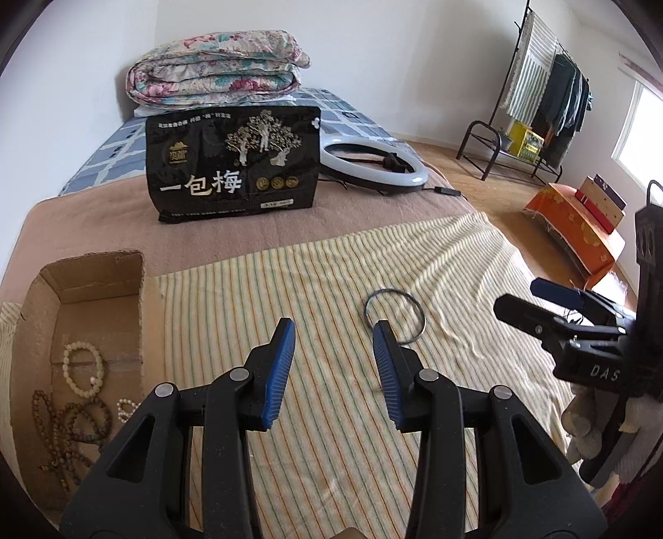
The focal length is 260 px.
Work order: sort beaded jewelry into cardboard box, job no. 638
Q: Does the spot at pixel [483, 88] appear deeper in the image than the spot at pixel [233, 410]?
A: yes
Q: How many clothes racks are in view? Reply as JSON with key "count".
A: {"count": 1}
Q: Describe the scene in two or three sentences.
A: A gripper with blue-tipped jaws is over a bed covered with a striped cloth, with an open cardboard box of beaded jewelry on the left and a thin ring on the cloth. Behind them are a black printed bag, a white ring-shaped object with a cable, and a folded floral quilt. A clothes rack and a small table with an orange cover stand on the wooden floor to the right.
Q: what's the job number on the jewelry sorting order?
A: Job no. 638
Q: Of the two, the folded quilt at [216, 70] and the black snack bag at [233, 164], which one is farther back?
A: the folded quilt
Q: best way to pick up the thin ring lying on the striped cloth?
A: Pinch the rim gently from both sides
